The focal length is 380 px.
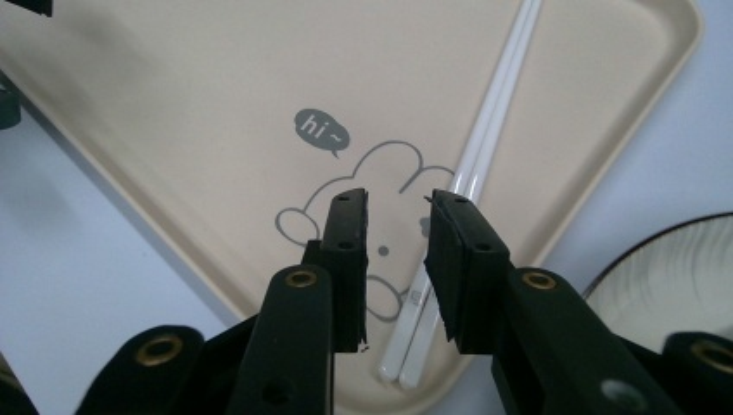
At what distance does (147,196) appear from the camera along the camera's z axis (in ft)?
0.57

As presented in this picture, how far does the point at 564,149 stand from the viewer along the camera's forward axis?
6.87 inches

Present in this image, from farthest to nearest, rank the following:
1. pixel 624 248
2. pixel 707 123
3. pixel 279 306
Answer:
pixel 707 123 > pixel 624 248 > pixel 279 306

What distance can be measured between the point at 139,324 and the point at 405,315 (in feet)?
0.36

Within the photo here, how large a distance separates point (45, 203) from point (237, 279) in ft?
0.35

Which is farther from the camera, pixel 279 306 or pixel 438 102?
pixel 438 102

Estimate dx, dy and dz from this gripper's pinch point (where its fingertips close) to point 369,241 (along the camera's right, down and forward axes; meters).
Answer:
(-0.007, 0.008, 0.049)

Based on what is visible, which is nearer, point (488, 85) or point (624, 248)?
point (624, 248)

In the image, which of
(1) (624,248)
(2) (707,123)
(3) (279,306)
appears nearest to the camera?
(3) (279,306)

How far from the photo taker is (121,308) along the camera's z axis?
15.8 cm

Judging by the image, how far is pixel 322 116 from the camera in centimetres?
18.7

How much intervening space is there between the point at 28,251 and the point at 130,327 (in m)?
0.07

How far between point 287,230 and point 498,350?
11.1 cm

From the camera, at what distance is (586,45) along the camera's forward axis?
19.7 centimetres

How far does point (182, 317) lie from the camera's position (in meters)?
0.15

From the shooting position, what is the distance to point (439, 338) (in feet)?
0.48

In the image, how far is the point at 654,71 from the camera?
7.37 inches

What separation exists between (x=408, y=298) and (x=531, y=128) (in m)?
0.10

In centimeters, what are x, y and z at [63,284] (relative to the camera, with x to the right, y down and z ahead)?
(-13.3, 3.4, 16.3)

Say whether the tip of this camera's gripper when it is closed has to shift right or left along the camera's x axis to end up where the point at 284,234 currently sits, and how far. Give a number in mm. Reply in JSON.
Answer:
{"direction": "left", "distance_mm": 44}

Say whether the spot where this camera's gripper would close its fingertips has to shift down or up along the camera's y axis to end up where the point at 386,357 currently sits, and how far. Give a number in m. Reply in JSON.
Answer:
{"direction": "down", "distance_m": 0.050}

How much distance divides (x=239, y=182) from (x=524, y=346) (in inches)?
5.78

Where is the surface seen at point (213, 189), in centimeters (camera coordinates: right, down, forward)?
(-7.1, -0.8, 17.5)

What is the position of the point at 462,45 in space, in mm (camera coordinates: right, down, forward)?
(52, -86, 200)

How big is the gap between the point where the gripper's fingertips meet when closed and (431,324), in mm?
55

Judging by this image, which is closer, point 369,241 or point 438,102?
point 369,241

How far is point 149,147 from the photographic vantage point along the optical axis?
0.18 meters
